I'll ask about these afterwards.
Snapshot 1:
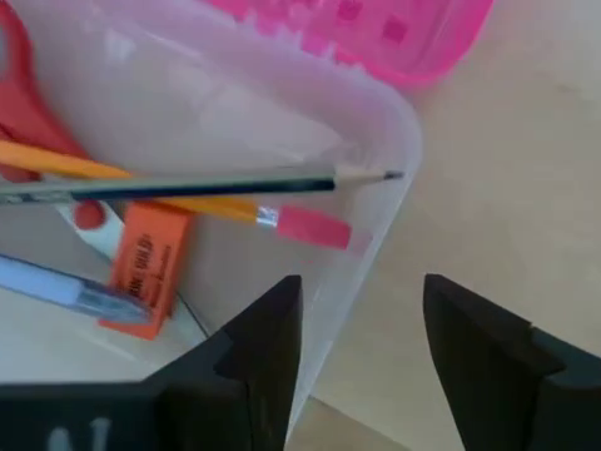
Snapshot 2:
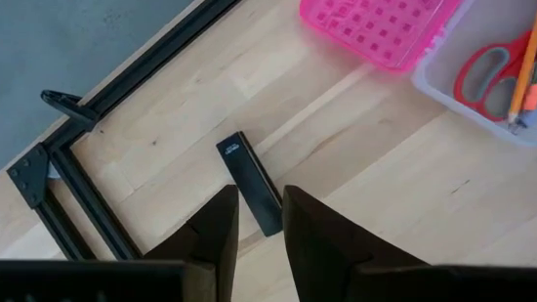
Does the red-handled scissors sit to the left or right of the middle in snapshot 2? Right
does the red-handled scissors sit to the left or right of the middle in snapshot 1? Left
